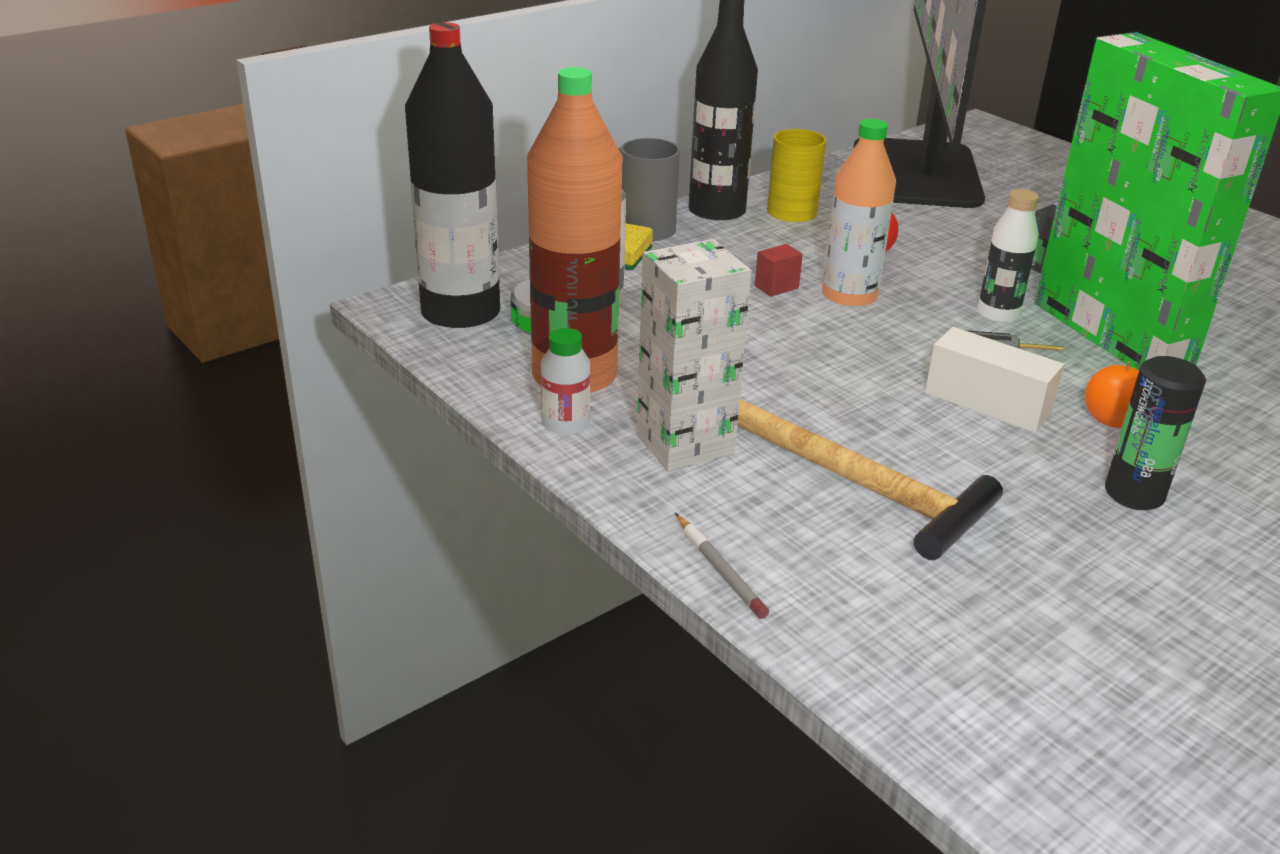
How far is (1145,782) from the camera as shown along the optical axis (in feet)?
2.768

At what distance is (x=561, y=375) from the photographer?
1135 mm

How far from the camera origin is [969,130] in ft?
6.193

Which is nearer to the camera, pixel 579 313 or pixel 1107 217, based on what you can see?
pixel 579 313

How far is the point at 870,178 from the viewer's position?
132.3cm

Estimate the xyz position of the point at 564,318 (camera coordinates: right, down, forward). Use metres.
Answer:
(-0.073, -0.104, 1.184)

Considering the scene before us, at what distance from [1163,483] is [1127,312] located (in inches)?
10.97

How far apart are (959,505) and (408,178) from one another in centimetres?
80.8

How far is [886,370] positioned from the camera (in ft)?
4.225

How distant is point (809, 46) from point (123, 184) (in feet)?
8.324

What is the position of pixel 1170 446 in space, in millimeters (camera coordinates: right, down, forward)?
(456, 17, 1056)

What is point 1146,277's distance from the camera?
4.136 feet

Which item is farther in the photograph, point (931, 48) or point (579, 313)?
point (931, 48)

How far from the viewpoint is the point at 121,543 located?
7.504 ft

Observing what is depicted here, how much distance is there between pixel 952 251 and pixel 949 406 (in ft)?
1.200

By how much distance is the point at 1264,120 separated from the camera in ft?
3.735

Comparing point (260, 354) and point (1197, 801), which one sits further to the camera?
point (260, 354)
